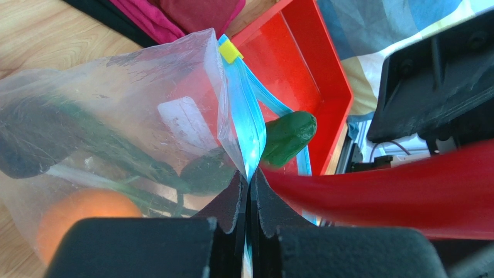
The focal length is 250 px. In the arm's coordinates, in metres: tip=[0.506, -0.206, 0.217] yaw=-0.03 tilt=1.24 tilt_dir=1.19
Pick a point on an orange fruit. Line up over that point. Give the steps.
Orange fruit: at (93, 203)
Going straight down, the gripper lands at: (129, 183)
Offset right in the image: about -0.042 m
Offset up in the image: about -0.020 m
Image right, in the arm's axes = (cos(yaw), sin(yaw)) = (cos(-0.03), sin(-0.03)) = (1.000, -0.030)
Image up, in the arm's axes = (-sin(yaw), cos(yaw)) = (0.030, 1.000)
Move = offset right * image right + offset up * image up = -0.042 * (1.000, -0.030) + (-0.020) * (0.030, 1.000) = (-0.043, -0.019) m
Target = tip + move = (0.506, -0.206) + (-0.043, -0.019) = (0.463, -0.225) m
Length of the move = sqrt((-0.043)^2 + (-0.019)^2) = 0.047 m
Lined up before moving (within 0.02 m)? 0.047 >= 0.02, so no
